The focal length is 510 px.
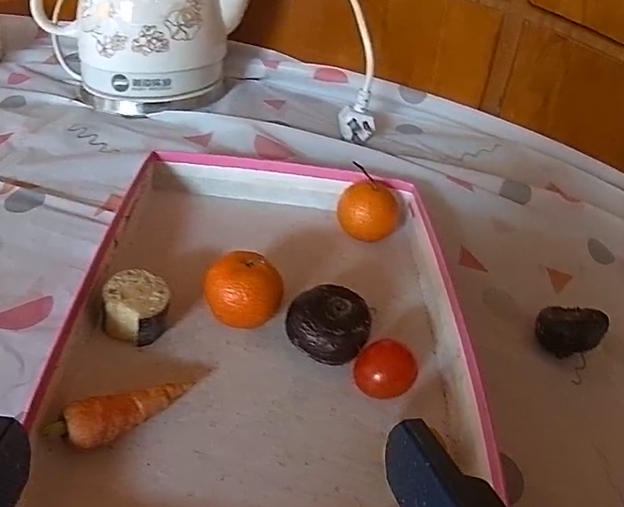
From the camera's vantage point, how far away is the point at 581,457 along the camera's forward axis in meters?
0.241

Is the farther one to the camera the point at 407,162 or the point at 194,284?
the point at 407,162

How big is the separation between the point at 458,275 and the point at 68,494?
0.271m

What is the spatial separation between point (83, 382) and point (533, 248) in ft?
1.134

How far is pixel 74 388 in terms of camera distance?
0.209 meters

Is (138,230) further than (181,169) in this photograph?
No

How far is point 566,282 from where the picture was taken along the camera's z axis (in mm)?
370

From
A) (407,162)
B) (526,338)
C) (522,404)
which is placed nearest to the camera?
(522,404)

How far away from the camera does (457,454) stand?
220mm

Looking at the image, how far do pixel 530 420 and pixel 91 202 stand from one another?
311mm

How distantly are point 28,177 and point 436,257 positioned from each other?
29.8 cm

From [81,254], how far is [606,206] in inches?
19.51

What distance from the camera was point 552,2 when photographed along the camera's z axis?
1.493 ft

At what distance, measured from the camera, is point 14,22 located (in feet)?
1.901

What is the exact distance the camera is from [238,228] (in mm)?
329

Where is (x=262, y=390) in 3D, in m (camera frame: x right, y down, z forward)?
(-0.022, 0.064, 0.233)

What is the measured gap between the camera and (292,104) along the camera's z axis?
0.513m

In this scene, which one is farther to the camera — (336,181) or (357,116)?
(357,116)

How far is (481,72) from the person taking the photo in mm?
524

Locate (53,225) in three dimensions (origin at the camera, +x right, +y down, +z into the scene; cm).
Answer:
(-16.8, -2.0, 30.5)

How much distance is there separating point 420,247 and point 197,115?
0.234 metres

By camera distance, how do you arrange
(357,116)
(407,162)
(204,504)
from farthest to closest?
(357,116) > (407,162) > (204,504)

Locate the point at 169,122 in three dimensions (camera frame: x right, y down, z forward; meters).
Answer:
(-0.126, -0.121, 0.444)
